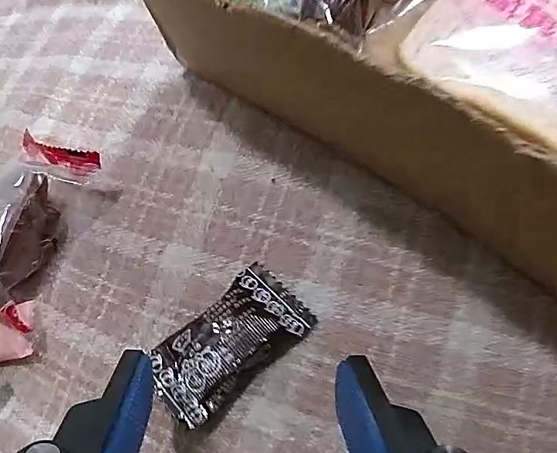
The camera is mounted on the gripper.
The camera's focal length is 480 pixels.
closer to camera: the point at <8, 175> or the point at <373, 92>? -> point at <373, 92>
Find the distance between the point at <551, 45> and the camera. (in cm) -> 11.9
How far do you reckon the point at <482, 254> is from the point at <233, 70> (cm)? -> 10.2
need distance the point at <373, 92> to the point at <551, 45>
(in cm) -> 6.6
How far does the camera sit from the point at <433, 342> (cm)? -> 13.3
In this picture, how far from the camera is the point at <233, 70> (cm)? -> 15.8
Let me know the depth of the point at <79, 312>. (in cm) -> 16.0
